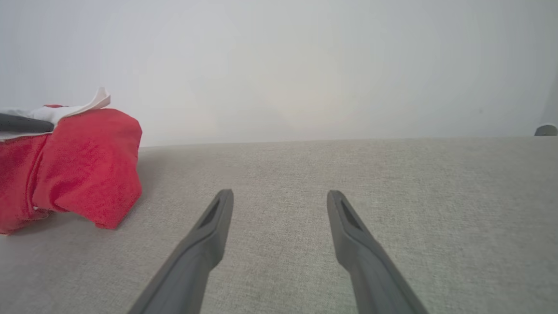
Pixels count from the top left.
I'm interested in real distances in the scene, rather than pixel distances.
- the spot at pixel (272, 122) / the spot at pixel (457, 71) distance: 36.7 cm
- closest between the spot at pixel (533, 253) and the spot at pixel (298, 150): the spot at pixel (533, 253)
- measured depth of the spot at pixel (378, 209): 20.0 cm
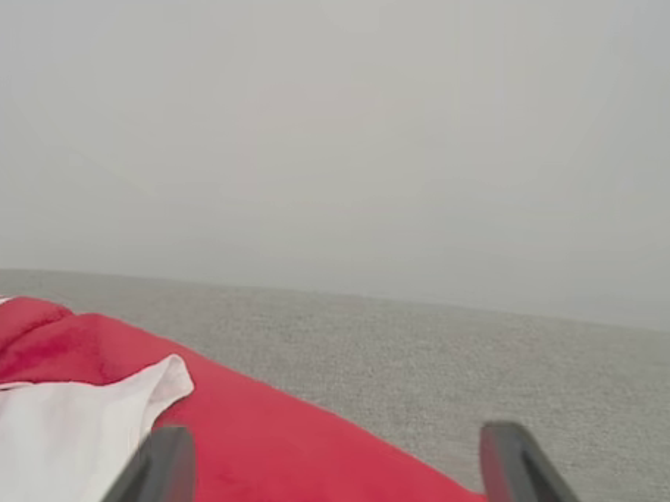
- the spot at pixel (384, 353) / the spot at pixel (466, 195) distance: 27.1 cm
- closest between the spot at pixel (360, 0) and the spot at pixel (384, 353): the spot at pixel (384, 353)
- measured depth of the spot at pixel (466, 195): 61.6 cm
